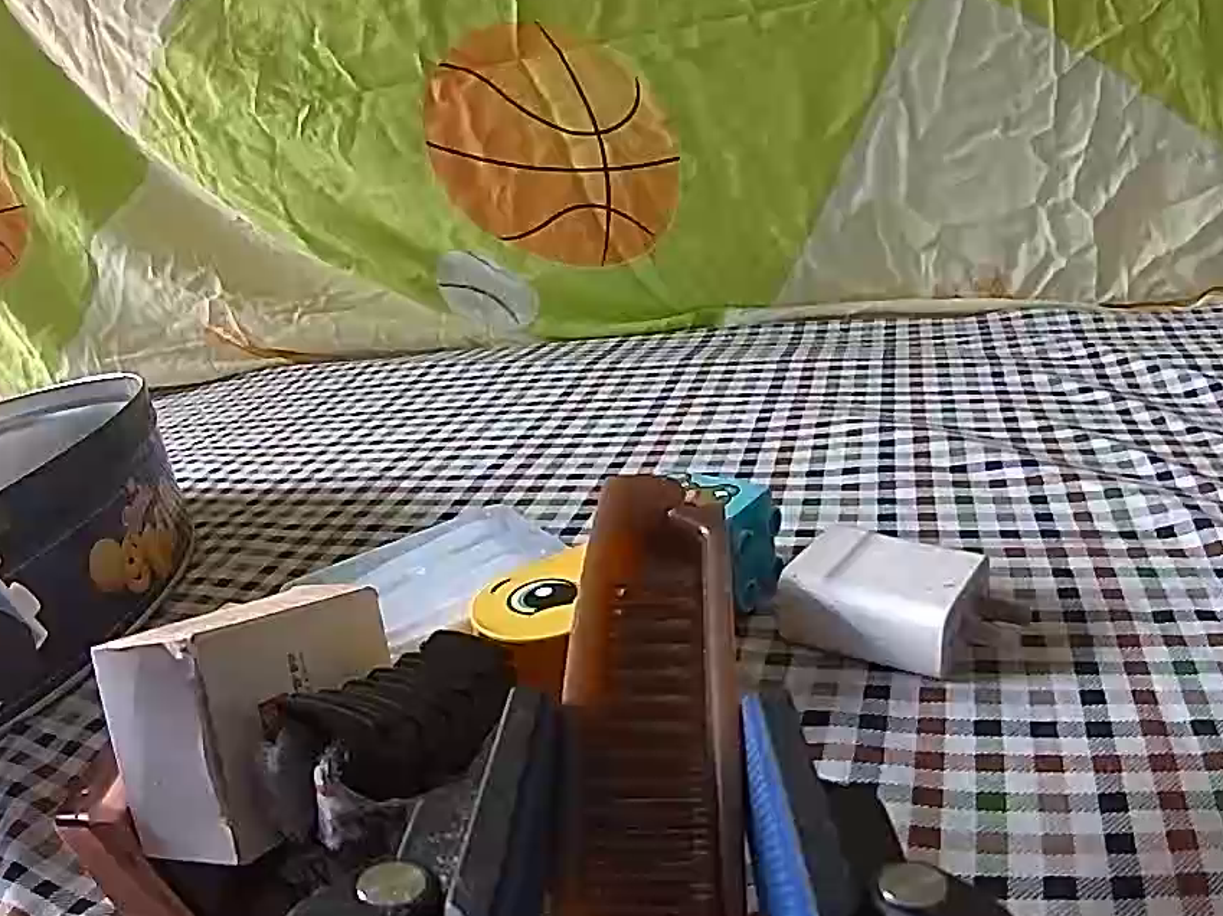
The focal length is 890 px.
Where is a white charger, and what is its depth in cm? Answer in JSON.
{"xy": [892, 602], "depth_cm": 20.9}
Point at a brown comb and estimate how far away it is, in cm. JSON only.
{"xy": [651, 830], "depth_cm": 10.6}
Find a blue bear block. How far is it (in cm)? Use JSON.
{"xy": [756, 524], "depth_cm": 24.7}
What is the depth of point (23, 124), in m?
0.537
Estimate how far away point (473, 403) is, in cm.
47.9
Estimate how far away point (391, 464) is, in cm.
40.2
